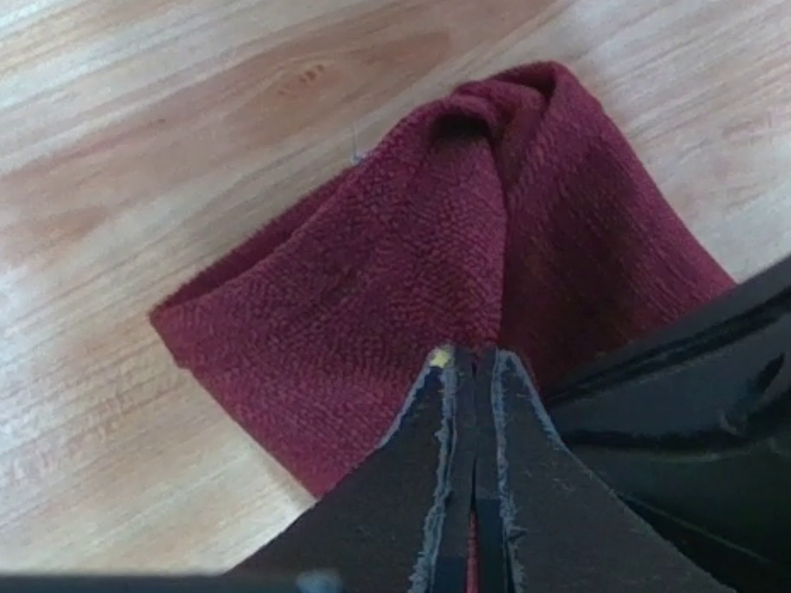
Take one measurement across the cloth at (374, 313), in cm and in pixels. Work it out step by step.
Physical span ~ 7.7 cm
Edge pixels: (220, 403), (638, 161)
Apparent span = sqrt((638 - 220)**2 + (403 - 161)**2) = 483 px
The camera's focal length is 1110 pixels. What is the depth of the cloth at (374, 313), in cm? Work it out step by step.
Depth = focal length * physical span / apparent span = 1110 * 7.7 / 483 = 17.7 cm
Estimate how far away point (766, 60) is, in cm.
21.1
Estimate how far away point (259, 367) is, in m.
0.16
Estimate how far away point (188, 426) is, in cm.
17.8
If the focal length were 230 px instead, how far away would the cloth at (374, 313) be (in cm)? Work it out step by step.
Depth = focal length * physical span / apparent span = 230 * 7.7 / 483 = 3.7 cm
